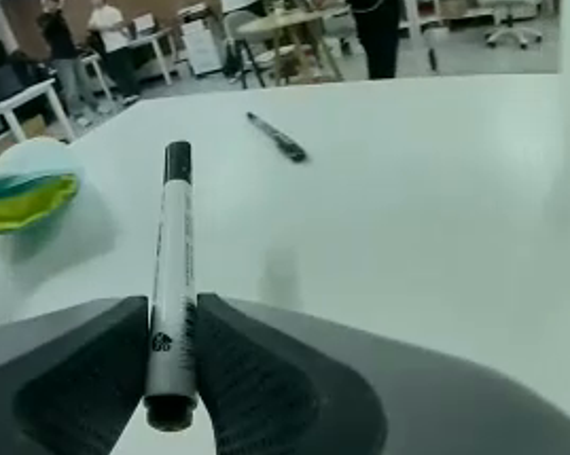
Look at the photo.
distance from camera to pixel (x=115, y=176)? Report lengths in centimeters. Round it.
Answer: 34cm.
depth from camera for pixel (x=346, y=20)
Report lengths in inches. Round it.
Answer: 119in.
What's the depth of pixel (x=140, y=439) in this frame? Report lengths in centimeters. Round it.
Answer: 13cm.
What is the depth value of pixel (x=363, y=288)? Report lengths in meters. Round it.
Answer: 0.18m.
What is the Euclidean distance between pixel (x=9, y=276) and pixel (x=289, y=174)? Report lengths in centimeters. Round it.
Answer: 26cm.
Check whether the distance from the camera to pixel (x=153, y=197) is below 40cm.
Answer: Yes.
